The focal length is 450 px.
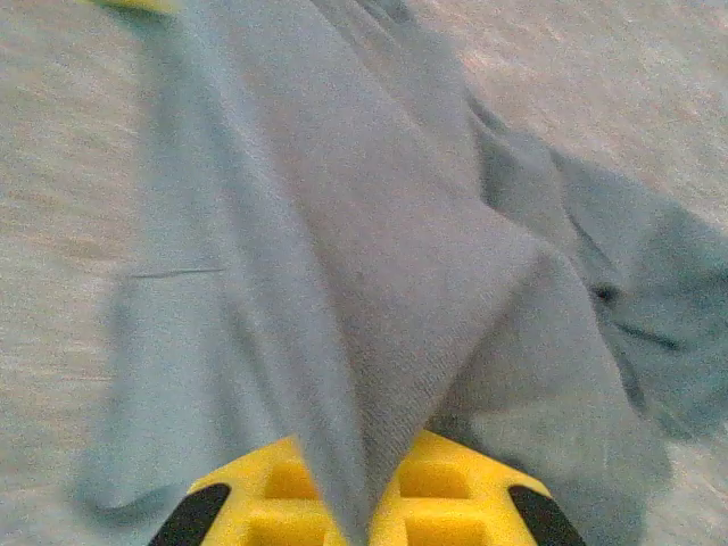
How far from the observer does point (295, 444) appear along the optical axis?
75 mm

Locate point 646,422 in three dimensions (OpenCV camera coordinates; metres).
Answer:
(0.121, 0.067, 0.192)

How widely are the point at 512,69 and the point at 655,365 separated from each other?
0.197 meters

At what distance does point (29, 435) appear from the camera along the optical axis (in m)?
0.267

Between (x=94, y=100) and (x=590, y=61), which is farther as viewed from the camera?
(x=94, y=100)

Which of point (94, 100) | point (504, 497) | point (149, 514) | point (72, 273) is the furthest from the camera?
point (94, 100)

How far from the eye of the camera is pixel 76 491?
0.247m

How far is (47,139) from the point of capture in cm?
35.6

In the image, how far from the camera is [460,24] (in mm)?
309

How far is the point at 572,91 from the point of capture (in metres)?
0.272

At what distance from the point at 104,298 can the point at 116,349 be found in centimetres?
4.0

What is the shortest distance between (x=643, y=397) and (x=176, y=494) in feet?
0.739

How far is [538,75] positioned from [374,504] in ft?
0.953

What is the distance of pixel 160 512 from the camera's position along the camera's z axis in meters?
0.219

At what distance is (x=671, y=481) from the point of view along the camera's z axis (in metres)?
0.193

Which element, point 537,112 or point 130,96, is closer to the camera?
point 537,112

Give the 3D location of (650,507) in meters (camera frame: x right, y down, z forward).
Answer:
(0.122, 0.103, 0.191)

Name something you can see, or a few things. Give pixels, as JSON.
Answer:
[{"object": "cloth", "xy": [375, 284]}]
